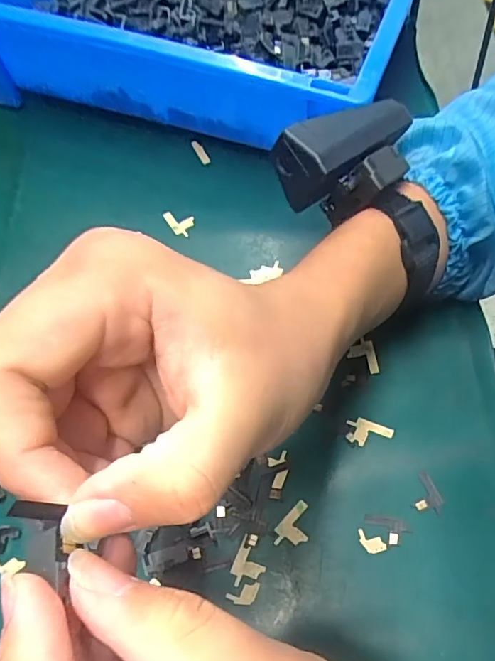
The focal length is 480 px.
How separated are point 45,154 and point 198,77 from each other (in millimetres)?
138

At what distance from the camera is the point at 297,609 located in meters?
0.220

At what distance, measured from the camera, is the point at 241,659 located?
0.104 m

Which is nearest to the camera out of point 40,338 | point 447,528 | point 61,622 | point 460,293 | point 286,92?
point 61,622

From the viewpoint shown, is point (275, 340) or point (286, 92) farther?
point (286, 92)

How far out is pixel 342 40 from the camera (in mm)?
403

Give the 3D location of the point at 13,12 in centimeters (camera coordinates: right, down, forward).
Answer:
(-14.1, -18.8, 37.4)

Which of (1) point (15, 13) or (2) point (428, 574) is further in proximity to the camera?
(1) point (15, 13)

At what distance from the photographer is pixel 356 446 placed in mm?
263

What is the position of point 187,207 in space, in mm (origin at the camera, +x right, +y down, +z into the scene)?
(-39, -79, 379)

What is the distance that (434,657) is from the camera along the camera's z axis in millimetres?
197

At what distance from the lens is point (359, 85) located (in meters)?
0.317

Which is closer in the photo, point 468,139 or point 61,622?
point 61,622

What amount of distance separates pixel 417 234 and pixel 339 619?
197 millimetres

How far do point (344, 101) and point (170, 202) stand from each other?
138mm

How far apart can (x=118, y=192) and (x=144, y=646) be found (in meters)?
0.340

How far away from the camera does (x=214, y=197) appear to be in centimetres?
38.4

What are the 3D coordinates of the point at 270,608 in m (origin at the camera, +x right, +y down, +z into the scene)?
(0.012, 0.142, 0.221)

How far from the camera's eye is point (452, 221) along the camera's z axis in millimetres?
257

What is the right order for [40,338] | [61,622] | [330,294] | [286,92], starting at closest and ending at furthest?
1. [61,622]
2. [40,338]
3. [330,294]
4. [286,92]

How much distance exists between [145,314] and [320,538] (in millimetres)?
160

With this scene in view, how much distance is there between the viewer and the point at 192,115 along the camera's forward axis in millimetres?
382

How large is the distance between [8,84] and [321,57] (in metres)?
0.233
